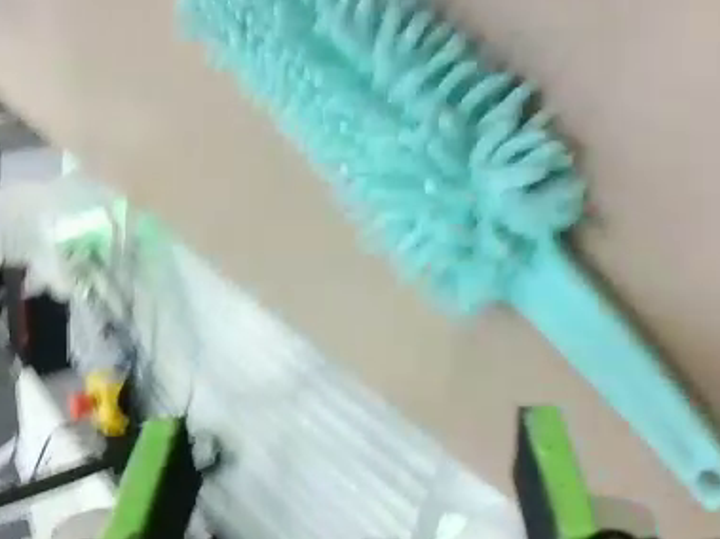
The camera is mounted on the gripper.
Q: Work out how far the duster at (382, 105) is from the camera's viewpoint. Use mm. Return JSON.
A: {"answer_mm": 314}
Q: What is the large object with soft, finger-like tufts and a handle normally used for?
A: It is normally used for wiping dust off surfaces.
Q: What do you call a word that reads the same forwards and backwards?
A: A palindrome
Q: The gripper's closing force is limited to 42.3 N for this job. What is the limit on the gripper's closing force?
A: 42.3 N
Q: Camera distance of the spot at (544, 112)? Use mm. Return JSON.
A: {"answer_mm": 304}
Q: How far apart, point to point, are the spot at (82, 315) and the duster at (382, 105)? Use mm. Return JSON.
A: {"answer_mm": 954}
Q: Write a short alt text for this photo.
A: A blurry wrist-camera view of a fluffy cleaning tool with a handle lying on a plain beige surface.
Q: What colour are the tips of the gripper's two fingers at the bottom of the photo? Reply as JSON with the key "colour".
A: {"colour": "green"}
